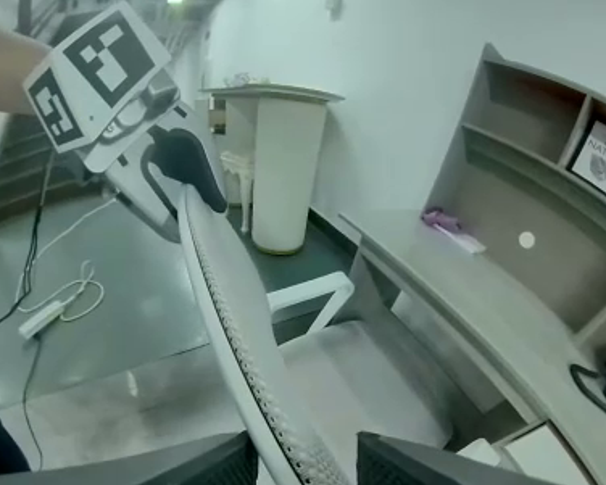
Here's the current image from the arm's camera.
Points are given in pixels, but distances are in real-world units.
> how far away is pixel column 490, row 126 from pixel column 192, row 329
about 125.7 cm
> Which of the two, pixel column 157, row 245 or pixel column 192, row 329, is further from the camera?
pixel column 157, row 245
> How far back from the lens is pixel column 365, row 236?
about 64.6 cm
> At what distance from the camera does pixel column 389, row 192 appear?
about 112.5 cm
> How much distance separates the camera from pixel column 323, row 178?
about 154.3 cm
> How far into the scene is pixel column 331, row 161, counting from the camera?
about 145.8 cm
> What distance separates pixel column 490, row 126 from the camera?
about 68.8 cm
